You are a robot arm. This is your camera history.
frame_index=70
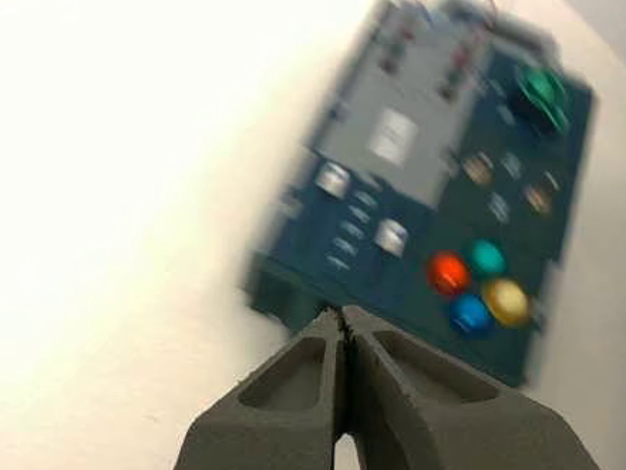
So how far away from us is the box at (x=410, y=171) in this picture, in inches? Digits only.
19.7
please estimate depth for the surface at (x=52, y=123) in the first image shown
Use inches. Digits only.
21.7
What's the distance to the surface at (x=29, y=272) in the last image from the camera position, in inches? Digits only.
19.1
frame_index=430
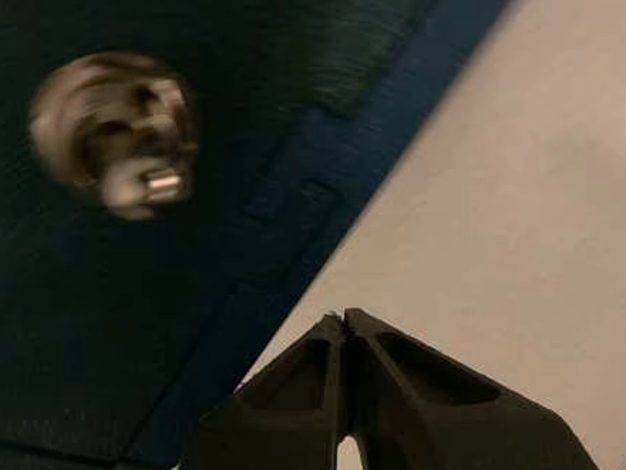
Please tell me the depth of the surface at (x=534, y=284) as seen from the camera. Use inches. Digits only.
9.0
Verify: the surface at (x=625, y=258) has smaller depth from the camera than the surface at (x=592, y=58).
No
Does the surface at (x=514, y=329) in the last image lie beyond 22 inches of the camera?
No
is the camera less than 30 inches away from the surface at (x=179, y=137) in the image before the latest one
Yes
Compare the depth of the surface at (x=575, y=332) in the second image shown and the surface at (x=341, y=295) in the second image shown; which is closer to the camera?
surface at (x=341, y=295) in the second image shown
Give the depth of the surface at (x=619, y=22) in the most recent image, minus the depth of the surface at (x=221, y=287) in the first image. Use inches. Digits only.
-13.3
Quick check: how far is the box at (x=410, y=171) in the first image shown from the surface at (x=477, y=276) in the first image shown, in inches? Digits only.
3.9
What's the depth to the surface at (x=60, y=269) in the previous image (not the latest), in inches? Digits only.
19.4
